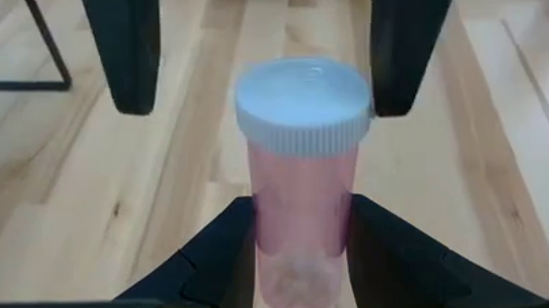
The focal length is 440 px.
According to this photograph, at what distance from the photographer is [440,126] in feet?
1.16

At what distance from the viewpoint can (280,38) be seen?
1.422 ft

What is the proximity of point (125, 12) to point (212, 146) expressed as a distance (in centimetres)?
26.5

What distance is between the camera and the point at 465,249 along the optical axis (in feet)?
0.92

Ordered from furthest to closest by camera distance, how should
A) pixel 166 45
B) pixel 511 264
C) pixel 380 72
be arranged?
pixel 166 45 > pixel 511 264 > pixel 380 72

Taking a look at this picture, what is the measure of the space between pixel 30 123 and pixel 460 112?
1.173 feet

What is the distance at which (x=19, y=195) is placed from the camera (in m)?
0.31

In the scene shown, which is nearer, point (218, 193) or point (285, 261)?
point (285, 261)

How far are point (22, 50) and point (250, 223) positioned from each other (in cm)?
43.9

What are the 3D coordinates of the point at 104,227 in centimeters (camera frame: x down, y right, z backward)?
(5.0, -11.6, -29.4)

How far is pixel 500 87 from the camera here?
1.252 ft

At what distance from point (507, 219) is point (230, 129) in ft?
0.68

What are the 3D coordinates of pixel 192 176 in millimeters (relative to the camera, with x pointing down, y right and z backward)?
(16, -61, -322)

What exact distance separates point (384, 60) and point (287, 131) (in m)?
0.02

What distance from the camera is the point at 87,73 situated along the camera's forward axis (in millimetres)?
403

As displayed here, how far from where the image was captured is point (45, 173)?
325 mm

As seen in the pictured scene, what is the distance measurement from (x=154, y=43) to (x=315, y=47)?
1.158ft

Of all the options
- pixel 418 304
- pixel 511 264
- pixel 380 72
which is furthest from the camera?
pixel 511 264

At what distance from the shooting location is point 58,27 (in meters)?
0.46

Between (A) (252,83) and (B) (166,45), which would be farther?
(B) (166,45)

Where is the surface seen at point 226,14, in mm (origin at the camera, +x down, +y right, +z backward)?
(-151, -52, -465)

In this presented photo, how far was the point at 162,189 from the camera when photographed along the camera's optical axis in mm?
314

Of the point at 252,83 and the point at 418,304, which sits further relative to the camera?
the point at 252,83
